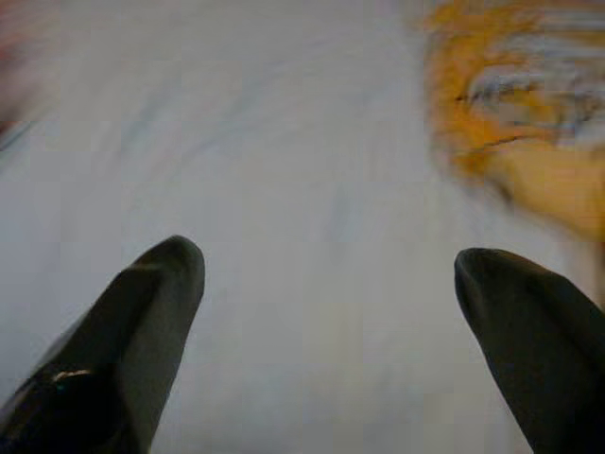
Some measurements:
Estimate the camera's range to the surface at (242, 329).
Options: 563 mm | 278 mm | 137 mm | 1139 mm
278 mm
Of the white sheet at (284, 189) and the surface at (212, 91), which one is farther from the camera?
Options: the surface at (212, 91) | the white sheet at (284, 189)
the surface at (212, 91)
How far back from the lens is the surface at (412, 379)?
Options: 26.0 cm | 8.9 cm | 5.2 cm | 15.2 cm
26.0 cm
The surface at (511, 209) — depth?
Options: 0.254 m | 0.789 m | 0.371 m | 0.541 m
0.371 m
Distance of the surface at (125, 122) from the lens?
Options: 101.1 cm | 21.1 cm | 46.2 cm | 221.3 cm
46.2 cm
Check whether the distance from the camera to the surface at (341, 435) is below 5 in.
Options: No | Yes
No
